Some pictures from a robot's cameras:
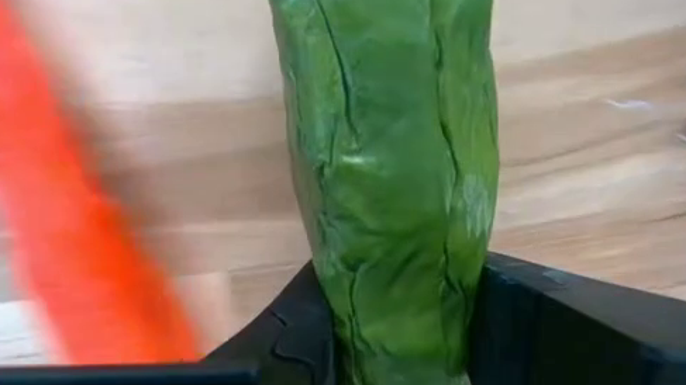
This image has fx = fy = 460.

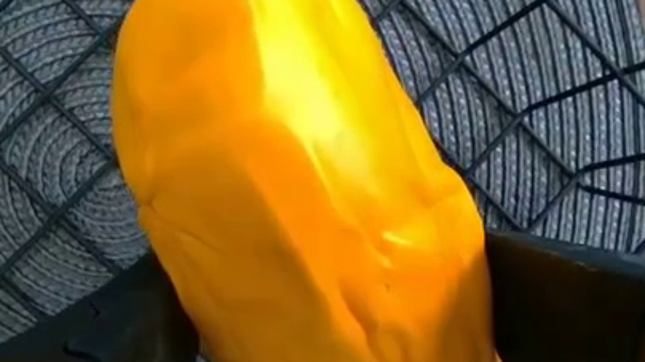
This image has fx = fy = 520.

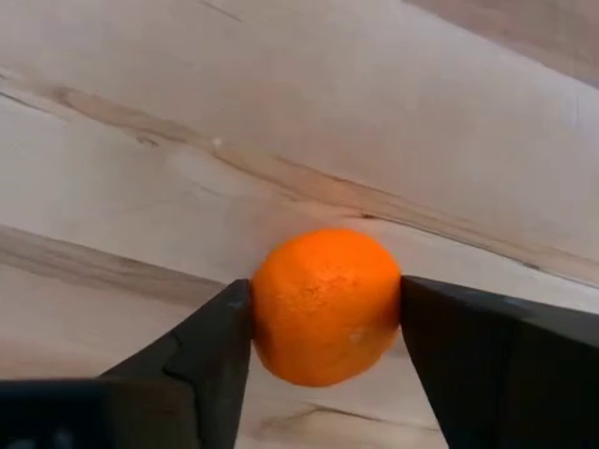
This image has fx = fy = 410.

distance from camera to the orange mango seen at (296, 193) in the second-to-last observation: 71 millimetres
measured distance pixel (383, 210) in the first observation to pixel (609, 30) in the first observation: 108 millimetres
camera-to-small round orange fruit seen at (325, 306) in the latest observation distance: 96 millimetres
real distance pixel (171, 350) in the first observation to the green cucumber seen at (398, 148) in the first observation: 116 millimetres
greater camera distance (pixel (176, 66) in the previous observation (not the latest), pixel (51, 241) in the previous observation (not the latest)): pixel (51, 241) in the previous observation (not the latest)
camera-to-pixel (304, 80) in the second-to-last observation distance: 72 millimetres
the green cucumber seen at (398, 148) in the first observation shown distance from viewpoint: 68 millimetres
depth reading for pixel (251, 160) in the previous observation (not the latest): 69 millimetres
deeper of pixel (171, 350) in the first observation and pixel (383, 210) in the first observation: pixel (171, 350) in the first observation
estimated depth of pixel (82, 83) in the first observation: 126 millimetres
